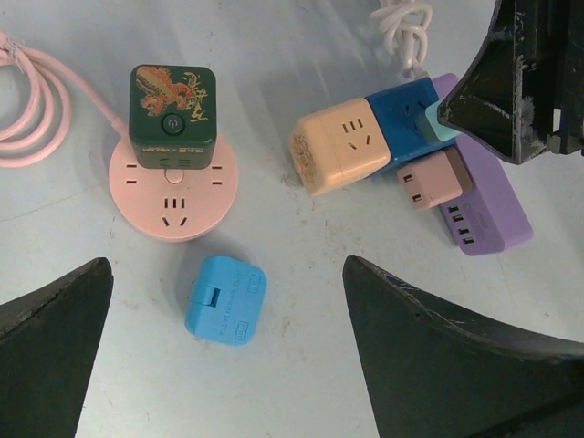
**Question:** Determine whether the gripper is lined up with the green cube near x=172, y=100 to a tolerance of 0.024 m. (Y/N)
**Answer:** N

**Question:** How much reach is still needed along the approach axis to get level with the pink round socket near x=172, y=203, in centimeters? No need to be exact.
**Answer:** That'd be 12 cm.

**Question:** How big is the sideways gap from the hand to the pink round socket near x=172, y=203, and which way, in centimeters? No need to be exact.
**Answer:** It's 4 cm left.

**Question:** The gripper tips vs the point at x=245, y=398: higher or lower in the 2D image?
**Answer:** The gripper tips are higher in the 2D image.

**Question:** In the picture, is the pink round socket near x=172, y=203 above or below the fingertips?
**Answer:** In the picture, the pink round socket near x=172, y=203 is above the fingertips.

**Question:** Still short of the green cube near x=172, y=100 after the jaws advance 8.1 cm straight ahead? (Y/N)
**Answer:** Y

